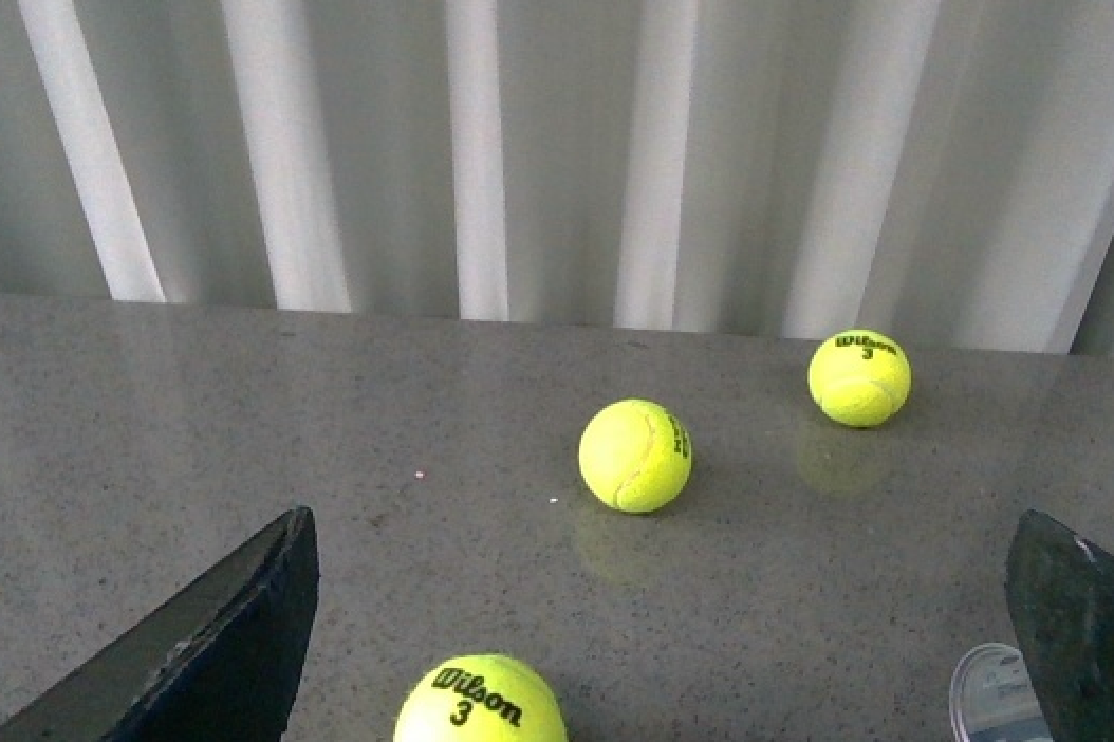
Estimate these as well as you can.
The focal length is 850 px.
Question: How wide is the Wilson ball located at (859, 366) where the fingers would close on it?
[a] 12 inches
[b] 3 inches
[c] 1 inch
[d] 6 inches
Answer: [b] 3 inches

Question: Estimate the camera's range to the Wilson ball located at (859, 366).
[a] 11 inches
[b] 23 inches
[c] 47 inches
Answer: [b] 23 inches

